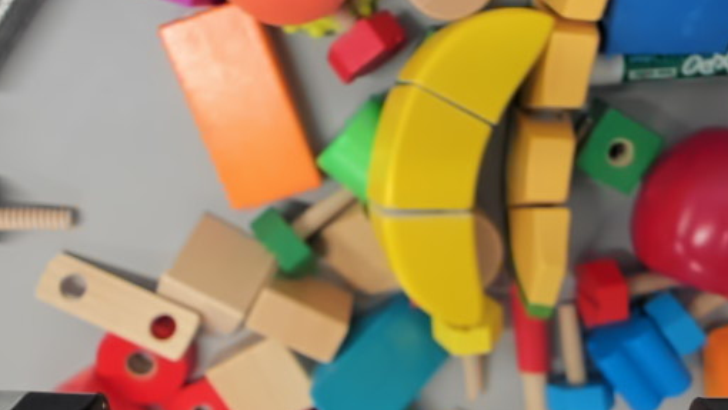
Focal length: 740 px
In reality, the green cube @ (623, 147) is 0.031 metres wide.
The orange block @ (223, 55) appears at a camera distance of 0.332 metres.
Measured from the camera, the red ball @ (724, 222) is 0.301 metres away.
